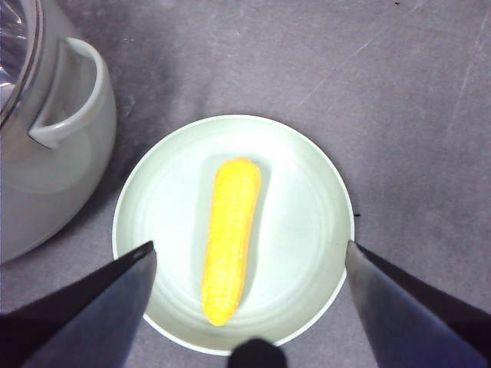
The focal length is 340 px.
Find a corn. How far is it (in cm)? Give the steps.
Location: (238, 179)
Opposite edges: (213, 324), (241, 158)
Size in the image = √((241 − 213)² + (324 − 158)²) = 168 px
Physical size ≈ 13.3 cm
Distance from the camera = focal length × physical size / size in the image = 340 × 13.3 / 168 = 26.9 cm
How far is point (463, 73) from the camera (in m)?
0.35
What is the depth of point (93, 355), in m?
0.09
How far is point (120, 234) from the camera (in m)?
0.29
